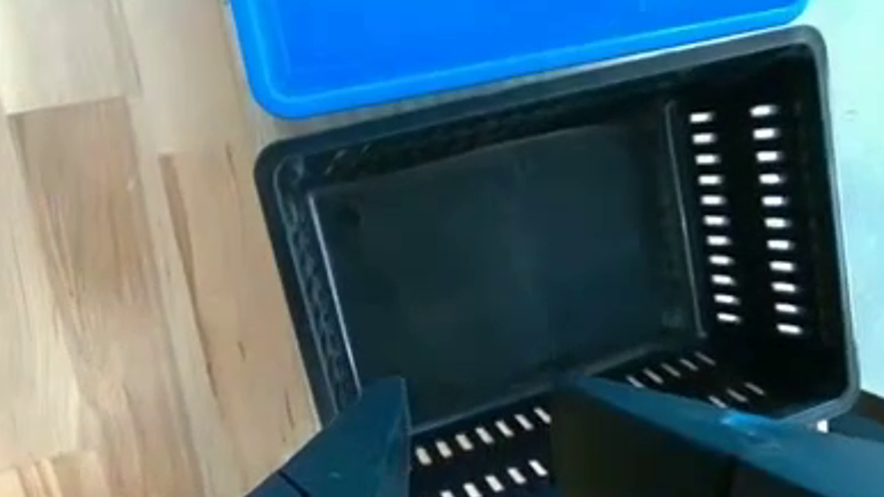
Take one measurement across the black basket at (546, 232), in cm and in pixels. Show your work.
Actual span ~ 15.7 cm
Edge pixels: (307, 367), (836, 239)
Span in pixels = sqrt((836 - 307)**2 + (367 - 239)**2) = 544 px
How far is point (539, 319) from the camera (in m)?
0.279
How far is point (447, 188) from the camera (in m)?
0.272
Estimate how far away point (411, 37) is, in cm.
27.4
